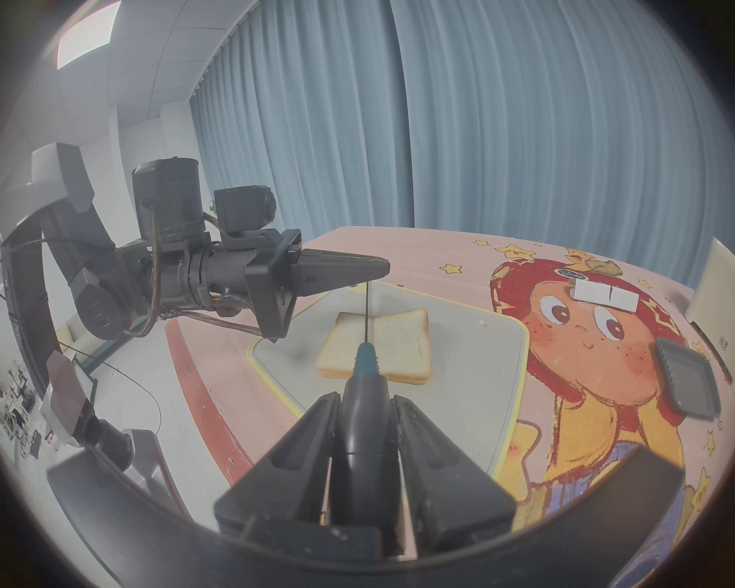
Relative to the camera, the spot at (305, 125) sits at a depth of one thousand sixty-two millimetres.
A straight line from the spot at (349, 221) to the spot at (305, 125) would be seven hundred fifty-one millimetres long.
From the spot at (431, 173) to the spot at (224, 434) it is one thousand eighty-eight millimetres.
